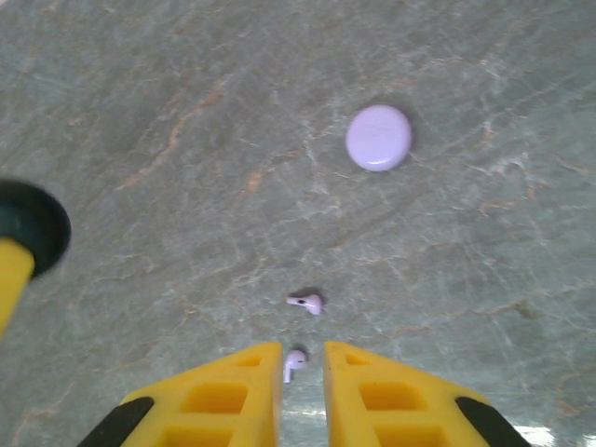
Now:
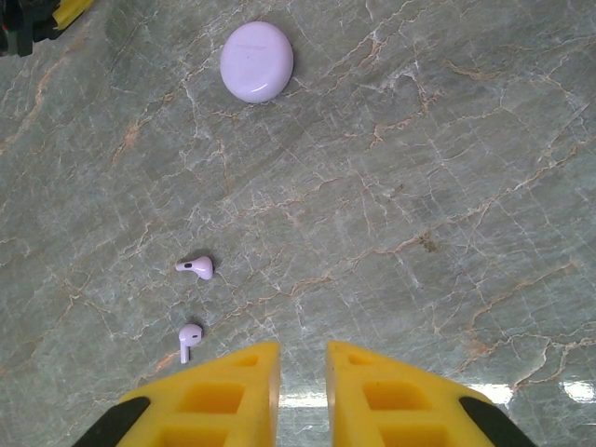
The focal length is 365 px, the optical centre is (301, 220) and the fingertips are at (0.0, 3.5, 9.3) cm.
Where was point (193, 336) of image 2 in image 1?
[298, 361]
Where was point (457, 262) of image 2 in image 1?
[550, 330]
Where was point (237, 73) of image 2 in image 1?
[362, 147]
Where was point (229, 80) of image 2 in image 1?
[354, 151]
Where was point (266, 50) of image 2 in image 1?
[390, 132]
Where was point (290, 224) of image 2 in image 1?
[395, 277]
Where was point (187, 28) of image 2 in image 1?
[313, 97]
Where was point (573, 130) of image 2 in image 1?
out of view
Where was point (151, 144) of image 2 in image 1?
[271, 192]
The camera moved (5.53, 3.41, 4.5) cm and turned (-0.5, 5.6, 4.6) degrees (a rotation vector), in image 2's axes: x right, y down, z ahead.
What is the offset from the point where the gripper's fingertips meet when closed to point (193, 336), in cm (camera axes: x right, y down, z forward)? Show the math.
Same point in image 1: (298, 361)
Lens distortion: small
With the camera's turn undone = (298, 361) rotated by (0.5, -5.6, -4.6) degrees = (274, 359)
Parallax in x = 274 - 193 = 81 px
Pixels from centre = 274 - 301 = -27 px
Depth = (focal length × move right - pixels from centre × move ahead) / parallax = (365 × 5.53 - (-27) × 4.5) / 81 = (2018.45 - (-121.5)) / 81 = 2139.95 / 81 = 26.4 cm
Right of the camera = (x - centre x) × depth / focal length = (193 - 301) × 26.4 / 365 = -7.8 cm
Down from the camera = (y - centre y) × depth / focal length = (336 - 220) × 26.4 / 365 = 8.4 cm
Offset = (right, down, depth) - fingertips = (-7.8, 8.4, 26.4) - (0.0, 3.5, 9.3) = (-7.8, 4.9, 17.1) cm
Between the fingers? no
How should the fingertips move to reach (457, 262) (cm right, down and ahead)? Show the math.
Same point in image 1: (550, 330)
Lens distortion: small
With the camera's turn undone = (550, 330) rotated by (0.5, -5.6, -4.6) degrees = (508, 302)
Parallax in x = 508 - 457 = 51 px
Pixels from centre = 508 - 301 = 207 px
Depth = (focal length × move right - pixels from centre × move ahead) / parallax = (365 × 5.53 - 207 × 4.5) / 51 = (2018.45 - 931.5) / 51 = 1086.95 / 51 = 21.3 cm
Right of the camera = (x - centre x) × depth / focal length = (457 - 301) × 21.3 / 365 = 9.1 cm
Down from the camera = (y - centre y) × depth / focal length = (262 - 220) × 21.3 / 365 = 2.5 cm
Offset = (right, down, depth) - fingertips = (9.1, 2.5, 21.3) - (0.0, 3.5, 9.3) = (9.1, -1.0, 12.0) cm
Between the fingers? no
